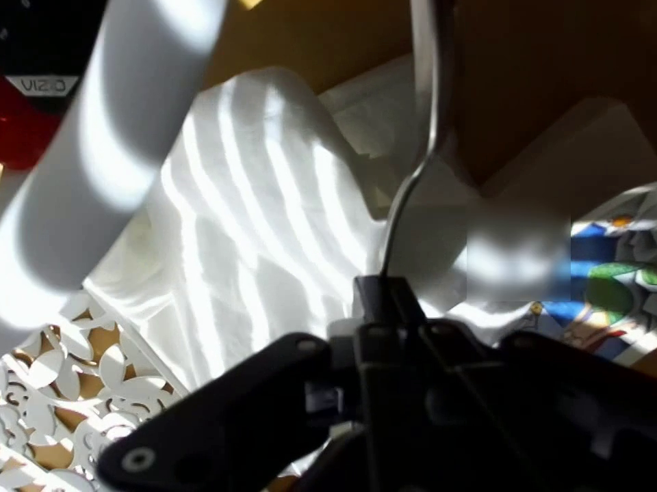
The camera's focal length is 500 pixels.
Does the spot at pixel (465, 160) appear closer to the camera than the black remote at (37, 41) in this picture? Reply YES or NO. NO
